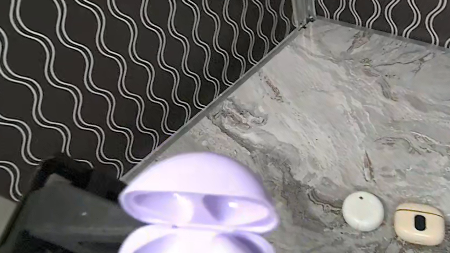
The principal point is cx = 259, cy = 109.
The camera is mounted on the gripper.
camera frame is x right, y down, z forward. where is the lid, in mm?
(-13, 22, 102)
